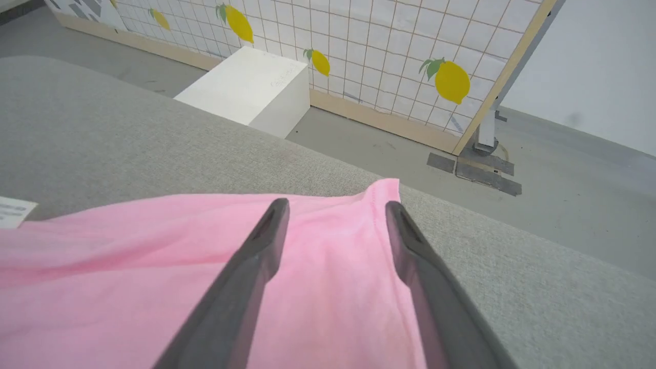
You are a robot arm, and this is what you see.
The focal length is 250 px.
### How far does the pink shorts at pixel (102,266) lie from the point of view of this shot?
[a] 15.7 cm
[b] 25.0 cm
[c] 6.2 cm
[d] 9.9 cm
a

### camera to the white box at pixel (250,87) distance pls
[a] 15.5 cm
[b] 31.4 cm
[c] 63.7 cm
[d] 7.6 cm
c

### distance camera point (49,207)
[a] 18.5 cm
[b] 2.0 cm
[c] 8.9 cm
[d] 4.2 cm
a

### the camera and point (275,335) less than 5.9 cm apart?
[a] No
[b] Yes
a

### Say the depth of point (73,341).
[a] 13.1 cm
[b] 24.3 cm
a

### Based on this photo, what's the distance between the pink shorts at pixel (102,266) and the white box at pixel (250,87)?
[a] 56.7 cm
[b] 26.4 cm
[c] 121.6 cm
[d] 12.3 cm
a

